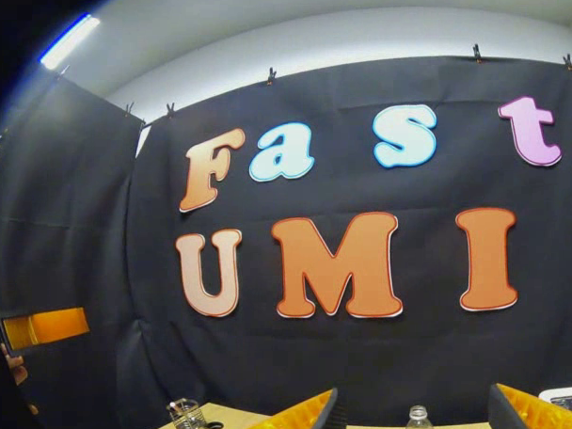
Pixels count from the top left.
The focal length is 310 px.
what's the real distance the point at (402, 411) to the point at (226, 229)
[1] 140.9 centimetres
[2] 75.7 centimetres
2
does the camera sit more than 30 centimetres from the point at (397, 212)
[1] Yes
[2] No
1
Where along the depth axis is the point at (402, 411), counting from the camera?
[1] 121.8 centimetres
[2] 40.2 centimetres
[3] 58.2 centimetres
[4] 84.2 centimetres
3
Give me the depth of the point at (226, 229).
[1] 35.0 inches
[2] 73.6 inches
1
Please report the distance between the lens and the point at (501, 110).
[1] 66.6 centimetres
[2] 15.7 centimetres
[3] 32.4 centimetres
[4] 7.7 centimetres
1
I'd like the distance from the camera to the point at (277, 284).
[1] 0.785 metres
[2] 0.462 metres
1
